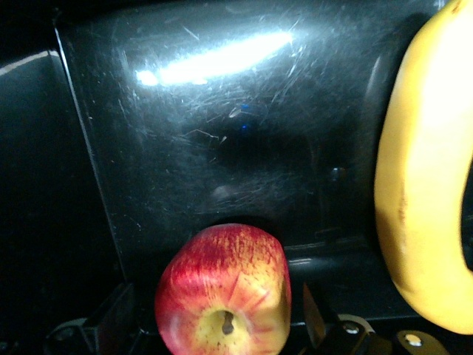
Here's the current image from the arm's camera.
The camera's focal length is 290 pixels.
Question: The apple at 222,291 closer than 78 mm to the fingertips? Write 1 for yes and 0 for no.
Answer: 1

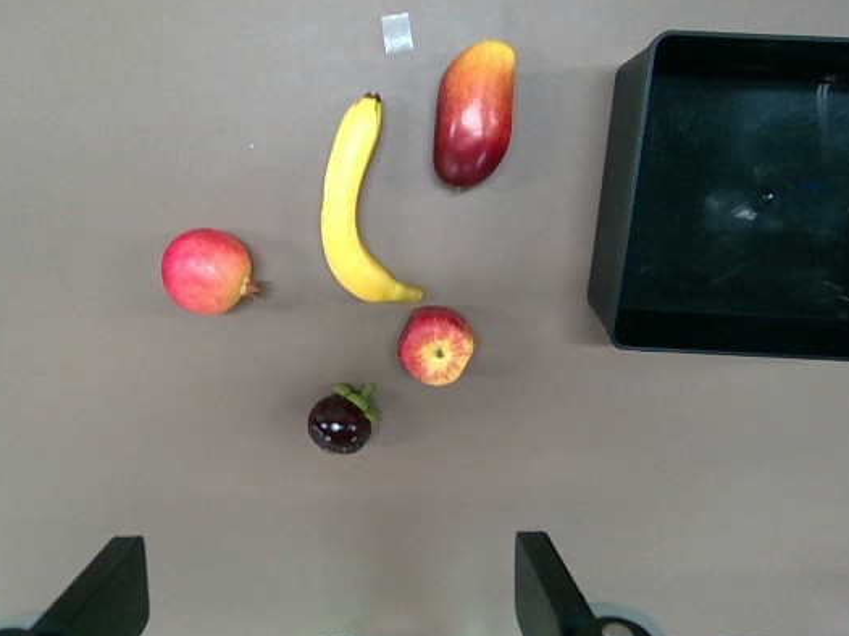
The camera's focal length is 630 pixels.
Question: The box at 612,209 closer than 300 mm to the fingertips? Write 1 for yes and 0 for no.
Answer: 0

